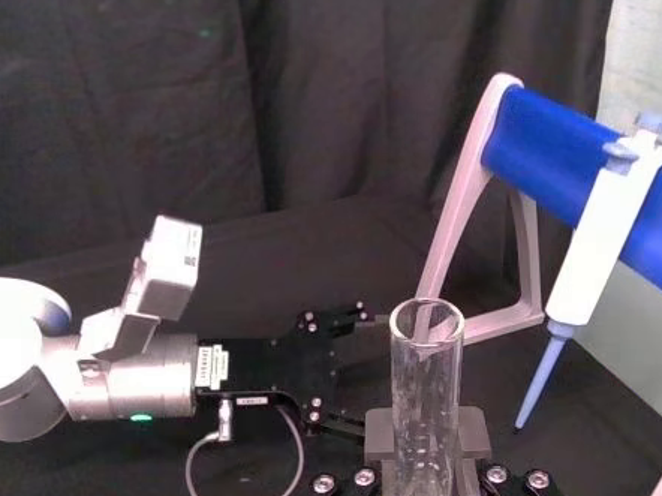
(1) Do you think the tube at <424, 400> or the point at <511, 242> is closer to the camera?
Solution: tube at <424, 400>
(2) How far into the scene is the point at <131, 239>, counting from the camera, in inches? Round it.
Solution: 31
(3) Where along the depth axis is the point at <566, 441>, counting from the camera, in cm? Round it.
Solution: 50
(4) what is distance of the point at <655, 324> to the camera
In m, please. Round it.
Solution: 0.86
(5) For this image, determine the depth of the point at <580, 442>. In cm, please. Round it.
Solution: 49
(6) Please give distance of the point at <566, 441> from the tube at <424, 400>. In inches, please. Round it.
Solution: 17
